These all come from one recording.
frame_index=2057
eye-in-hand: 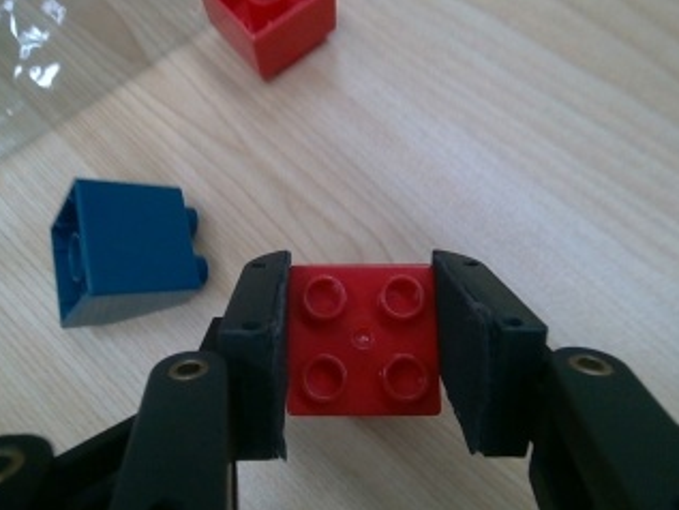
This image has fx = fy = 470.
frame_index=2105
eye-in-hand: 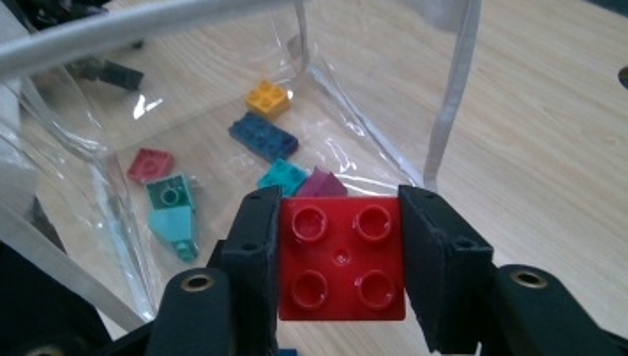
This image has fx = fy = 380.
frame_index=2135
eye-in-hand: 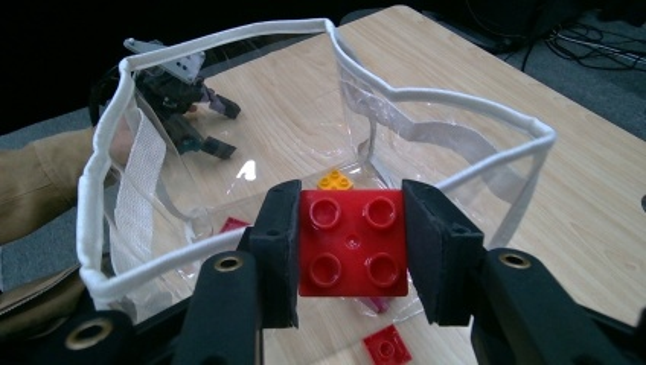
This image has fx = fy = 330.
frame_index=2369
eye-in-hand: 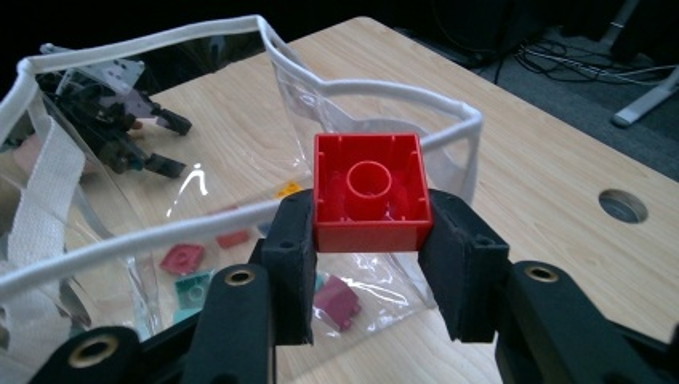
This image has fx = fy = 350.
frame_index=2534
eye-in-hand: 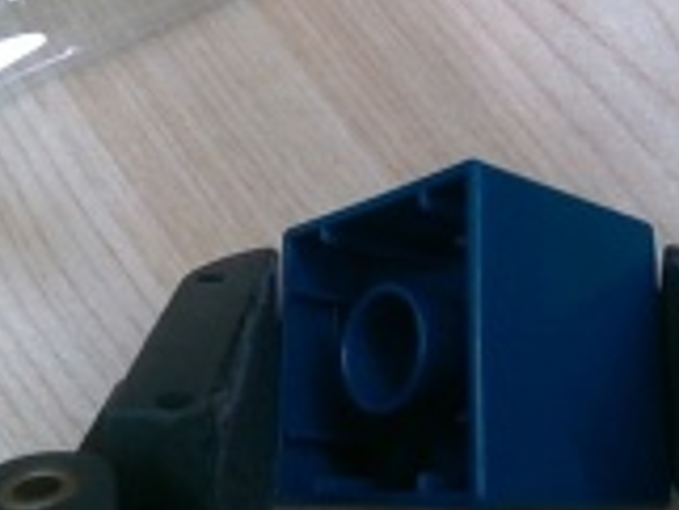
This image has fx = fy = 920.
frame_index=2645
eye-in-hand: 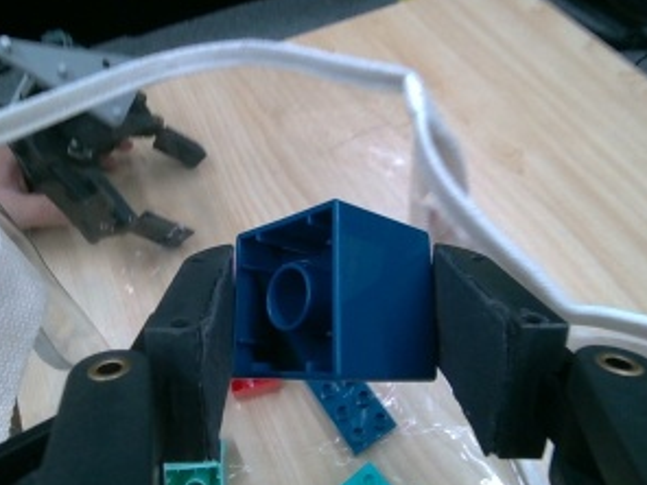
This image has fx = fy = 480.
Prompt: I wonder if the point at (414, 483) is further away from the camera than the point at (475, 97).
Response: No.

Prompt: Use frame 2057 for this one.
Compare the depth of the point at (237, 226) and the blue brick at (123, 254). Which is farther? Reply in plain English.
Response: Of the pair the point at (237, 226) and the blue brick at (123, 254), the one farther out is the point at (237, 226).

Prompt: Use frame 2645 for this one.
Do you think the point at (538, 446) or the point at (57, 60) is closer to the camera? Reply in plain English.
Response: Out of the point at (538, 446) and the point at (57, 60), closest to the camera is the point at (538, 446).

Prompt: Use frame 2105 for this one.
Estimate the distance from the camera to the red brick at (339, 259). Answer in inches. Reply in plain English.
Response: In camera coordinates, the red brick at (339, 259) has a depth of 3.8in.

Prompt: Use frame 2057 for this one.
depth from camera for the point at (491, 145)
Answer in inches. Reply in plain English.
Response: The distance from the camera to the point at (491, 145) is 5.9in.

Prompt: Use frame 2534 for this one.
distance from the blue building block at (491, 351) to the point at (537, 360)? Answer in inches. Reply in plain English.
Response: The segment joining the blue building block at (491, 351) and the point at (537, 360) has a length of 0.2in.

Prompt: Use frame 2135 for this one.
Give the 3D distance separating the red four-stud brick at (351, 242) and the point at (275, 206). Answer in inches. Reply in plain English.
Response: The direct distance between the red four-stud brick at (351, 242) and the point at (275, 206) works out to 1.0in.

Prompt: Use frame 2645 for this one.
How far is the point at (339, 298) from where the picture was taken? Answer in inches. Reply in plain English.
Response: The point at (339, 298) has a depth from the camera of 3.2in.

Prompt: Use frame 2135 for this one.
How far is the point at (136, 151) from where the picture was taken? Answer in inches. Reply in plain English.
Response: The camera is separated from the point at (136, 151) by 9.5in.

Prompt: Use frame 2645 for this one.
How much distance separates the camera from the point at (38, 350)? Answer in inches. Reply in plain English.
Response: In camera coordinates, the point at (38, 350) has a depth of 9.0in.

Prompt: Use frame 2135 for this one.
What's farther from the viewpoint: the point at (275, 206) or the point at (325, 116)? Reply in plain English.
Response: Of the point at (275, 206) and the point at (325, 116), the camera is farther from the point at (325, 116).

